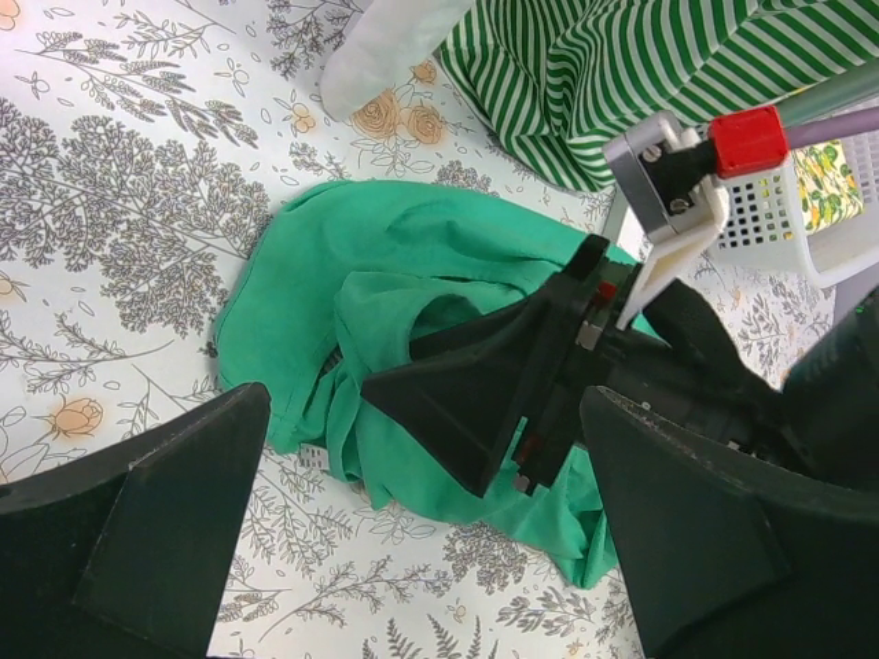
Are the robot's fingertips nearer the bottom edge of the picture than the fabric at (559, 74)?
Yes.

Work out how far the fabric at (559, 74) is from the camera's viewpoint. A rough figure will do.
35 cm.

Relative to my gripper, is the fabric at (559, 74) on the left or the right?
Right.

